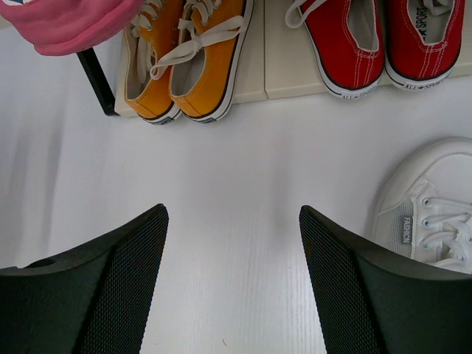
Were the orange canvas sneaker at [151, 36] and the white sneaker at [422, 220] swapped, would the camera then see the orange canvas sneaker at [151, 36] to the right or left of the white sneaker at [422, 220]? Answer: right
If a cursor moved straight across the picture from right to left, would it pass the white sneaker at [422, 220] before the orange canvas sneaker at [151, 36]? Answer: yes
